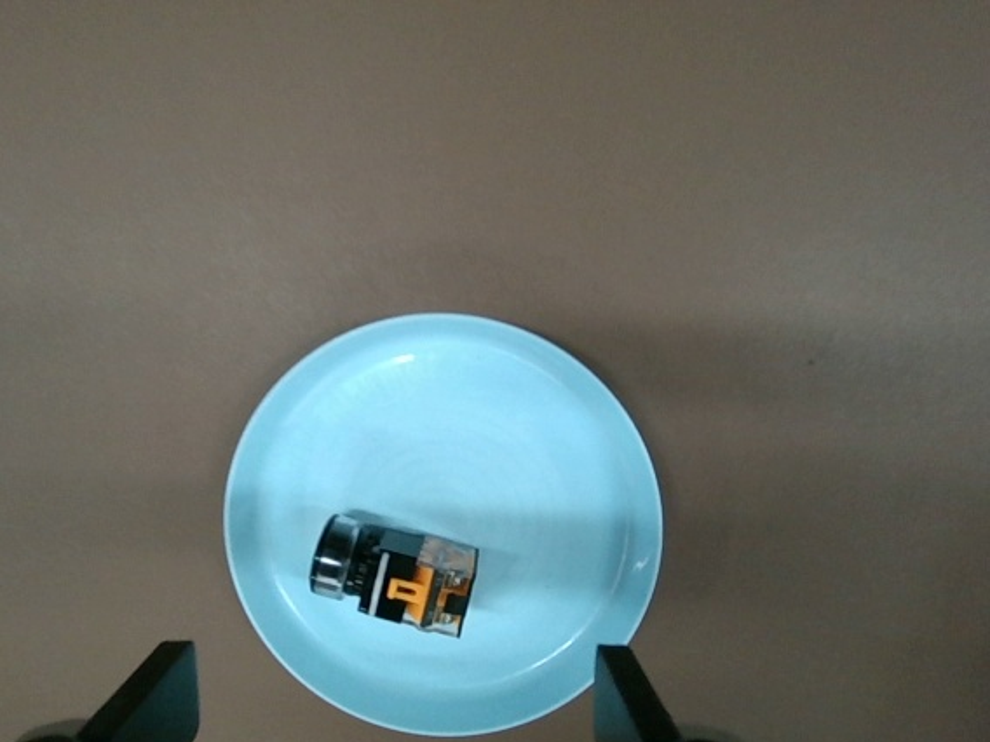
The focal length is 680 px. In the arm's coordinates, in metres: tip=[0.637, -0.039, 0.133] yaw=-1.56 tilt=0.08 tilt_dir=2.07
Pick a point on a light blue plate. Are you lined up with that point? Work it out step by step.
Light blue plate: pixel (441, 525)
Going straight down, the gripper lands at: (436, 527)
Gap right in the image ≈ 0.003 m
Gap up in the image ≈ 0.001 m
Image right, in the arm's axes = (cos(yaw), sin(yaw)) = (cos(-1.56), sin(-1.56)) = (0.011, -1.000)
Image up, in the arm's axes = (-sin(yaw), cos(yaw)) = (1.000, 0.011)
Move = gap right * image right + gap up * image up = 0.003 * (0.011, -1.000) + 0.001 * (1.000, 0.011) = (0.001, -0.003) m
Target = tip + move = (0.637, -0.039) + (0.001, -0.003) = (0.638, -0.042) m
Distance to move = sqrt(0.001^2 + (-0.003)^2) = 0.003 m
Lined up (within 0.02 m)? 0.003 < 0.02, so yes
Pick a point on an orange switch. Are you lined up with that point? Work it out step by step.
Orange switch: pixel (400, 587)
Going straight down, the gripper lands at: (436, 527)
Gap right in the image ≈ -0.012 m
Gap up in the image ≈ -0.016 m
Image right, in the arm's axes = (cos(yaw), sin(yaw)) = (cos(-1.56), sin(-1.56)) = (0.011, -1.000)
Image up, in the arm's axes = (-sin(yaw), cos(yaw)) = (1.000, 0.011)
Move = gap right * image right + gap up * image up = -0.012 * (0.011, -1.000) + (-0.016) * (1.000, 0.011) = (-0.016, 0.012) m
Target = tip + move = (0.637, -0.039) + (-0.016, 0.012) = (0.621, -0.027) m
Distance to move = sqrt((-0.016)^2 + 0.012^2) = 0.02000 m
Lined up (within 0.02 m)? 0.02000 >= 0.02, so no
